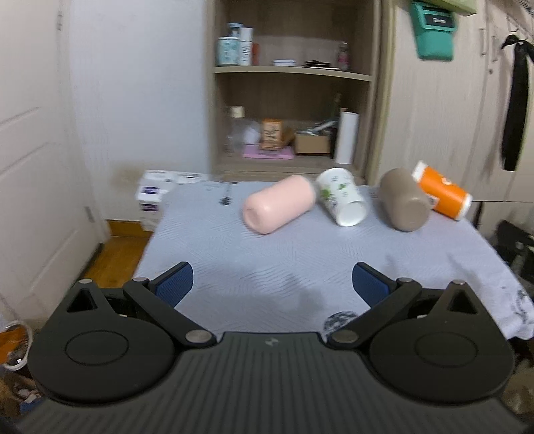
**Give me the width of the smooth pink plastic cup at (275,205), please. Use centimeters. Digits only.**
5.9

